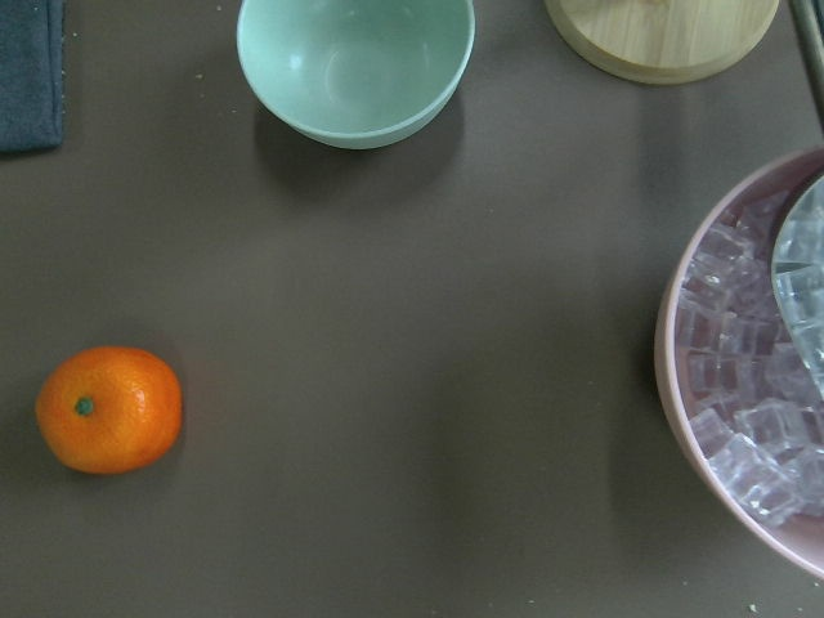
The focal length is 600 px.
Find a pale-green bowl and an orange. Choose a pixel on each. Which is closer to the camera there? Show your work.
Pale-green bowl: at (350, 58), depth ≈ 38.8 cm
Orange: at (110, 410), depth ≈ 31.6 cm
Comparison: 31.6 < 38.8
Closer to the camera: orange
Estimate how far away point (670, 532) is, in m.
0.337
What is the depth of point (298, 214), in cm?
38.2
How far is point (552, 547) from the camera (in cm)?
34.1
